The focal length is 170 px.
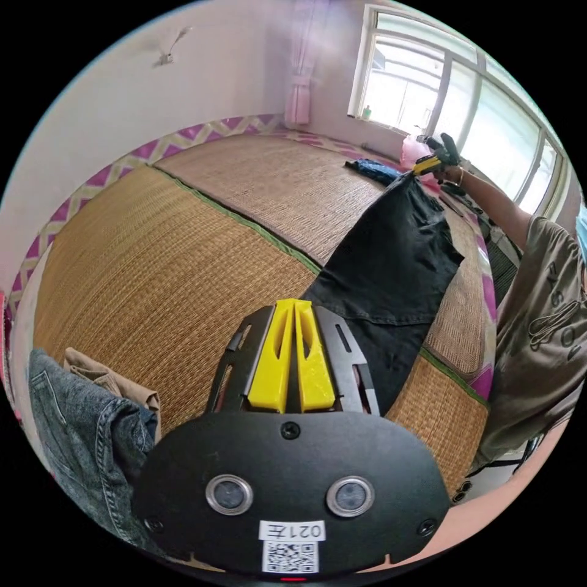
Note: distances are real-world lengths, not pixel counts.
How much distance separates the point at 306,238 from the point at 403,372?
1.568 ft

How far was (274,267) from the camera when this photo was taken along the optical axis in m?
0.47

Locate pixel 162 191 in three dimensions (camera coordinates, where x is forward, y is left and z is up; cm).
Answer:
(71.5, 78.5, 63.6)

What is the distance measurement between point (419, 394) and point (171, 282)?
0.72m

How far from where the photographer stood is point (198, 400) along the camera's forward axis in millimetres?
280

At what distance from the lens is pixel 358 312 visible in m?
0.41

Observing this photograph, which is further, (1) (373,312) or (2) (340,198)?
(2) (340,198)

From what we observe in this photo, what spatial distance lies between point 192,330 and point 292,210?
0.55 m

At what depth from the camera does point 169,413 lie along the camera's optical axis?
256mm

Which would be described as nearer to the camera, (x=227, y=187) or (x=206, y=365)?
(x=206, y=365)

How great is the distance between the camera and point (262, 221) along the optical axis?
57.3cm

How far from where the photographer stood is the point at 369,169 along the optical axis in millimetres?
950

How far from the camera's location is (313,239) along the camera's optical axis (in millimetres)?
547

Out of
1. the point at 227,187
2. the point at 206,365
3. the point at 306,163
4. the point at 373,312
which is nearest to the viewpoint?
the point at 206,365

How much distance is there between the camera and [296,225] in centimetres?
58.1

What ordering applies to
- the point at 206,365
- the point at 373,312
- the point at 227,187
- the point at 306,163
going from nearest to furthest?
the point at 206,365 < the point at 373,312 < the point at 227,187 < the point at 306,163

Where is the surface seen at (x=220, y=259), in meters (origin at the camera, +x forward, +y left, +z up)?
(0.462, 0.215, 0.113)

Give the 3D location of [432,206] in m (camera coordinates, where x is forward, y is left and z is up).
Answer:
(0.786, -0.860, 0.577)

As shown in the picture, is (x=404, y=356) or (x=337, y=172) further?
(x=337, y=172)

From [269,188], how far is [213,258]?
0.51 metres

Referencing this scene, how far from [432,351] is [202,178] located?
134.1 cm

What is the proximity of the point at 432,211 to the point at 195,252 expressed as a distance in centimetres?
122.8

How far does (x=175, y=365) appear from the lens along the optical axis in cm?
30.8
